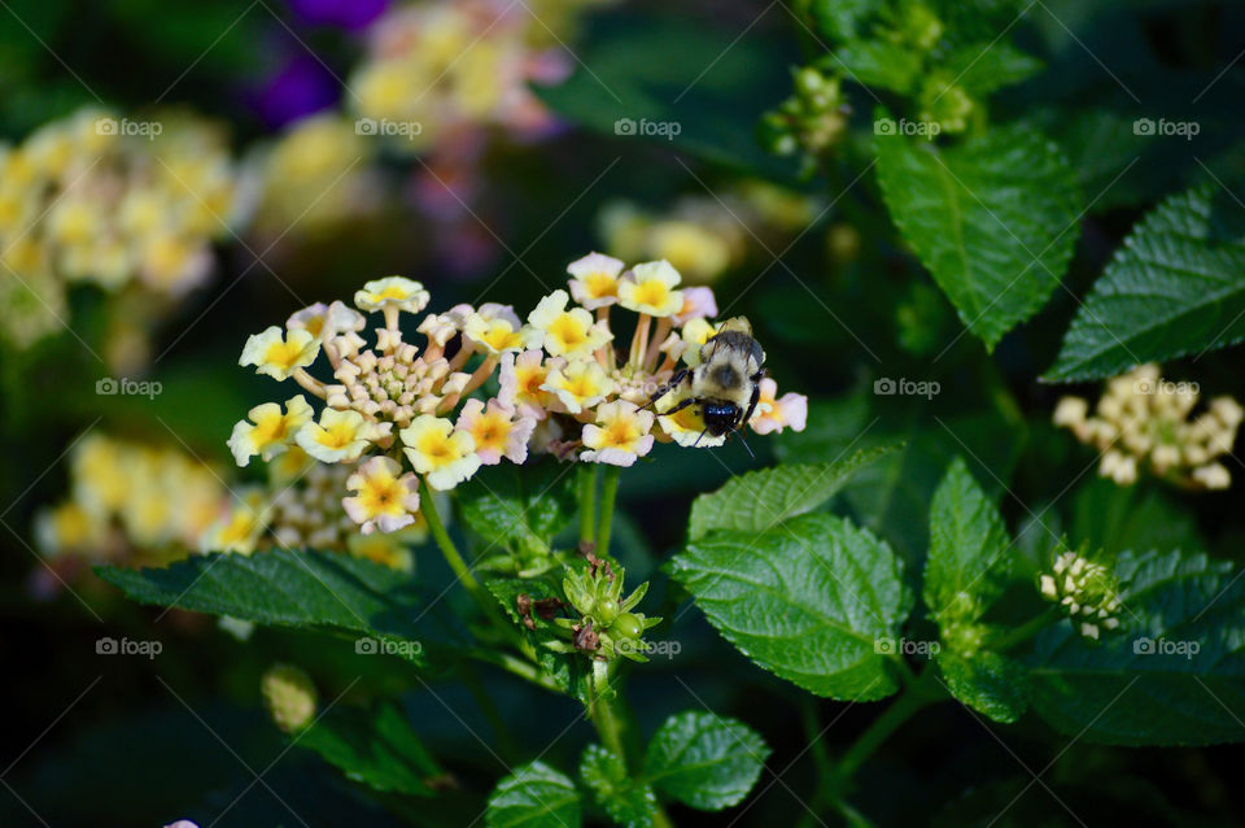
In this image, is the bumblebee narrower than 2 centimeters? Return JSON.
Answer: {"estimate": true}
